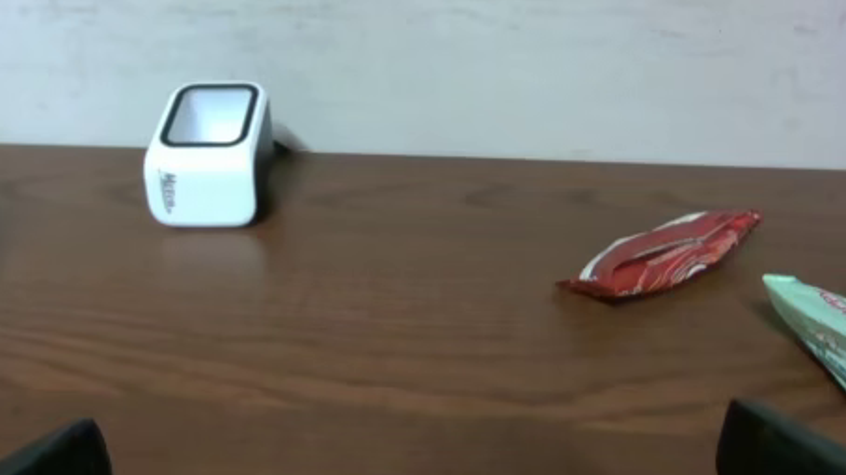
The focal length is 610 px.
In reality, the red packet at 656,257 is 41 mm wide.
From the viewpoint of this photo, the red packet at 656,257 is 403 mm away.
